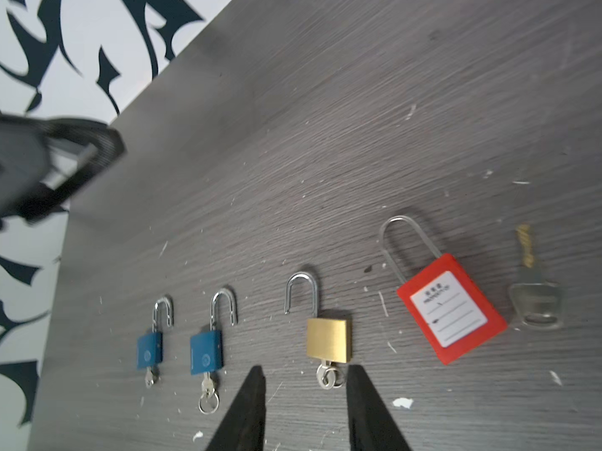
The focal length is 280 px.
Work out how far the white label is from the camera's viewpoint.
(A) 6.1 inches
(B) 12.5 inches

A

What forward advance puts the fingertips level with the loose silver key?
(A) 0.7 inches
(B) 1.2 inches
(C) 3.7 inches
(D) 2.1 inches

D

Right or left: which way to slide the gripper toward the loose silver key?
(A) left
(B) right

B

